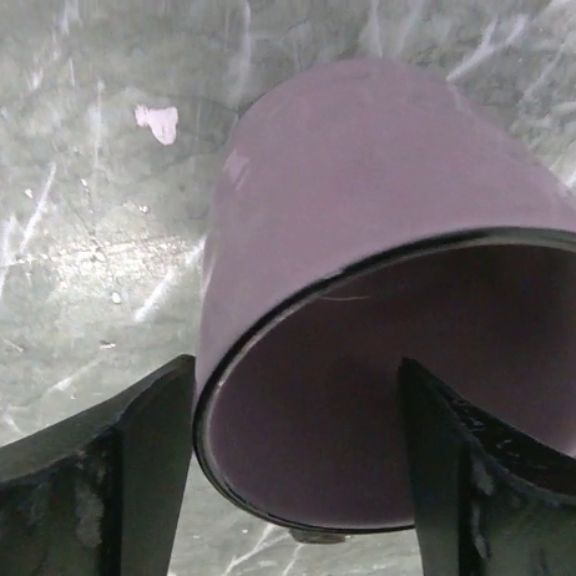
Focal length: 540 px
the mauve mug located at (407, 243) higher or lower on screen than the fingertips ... Higher
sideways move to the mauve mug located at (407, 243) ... Right: 0.8 inches
